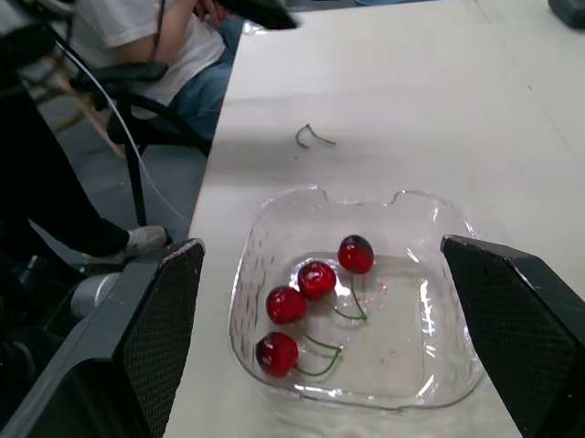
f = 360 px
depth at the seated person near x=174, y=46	913 mm.
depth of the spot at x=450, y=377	244 mm.
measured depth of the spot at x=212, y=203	383 mm.
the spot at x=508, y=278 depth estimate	73 mm.
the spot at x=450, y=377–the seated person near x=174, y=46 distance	960 mm.
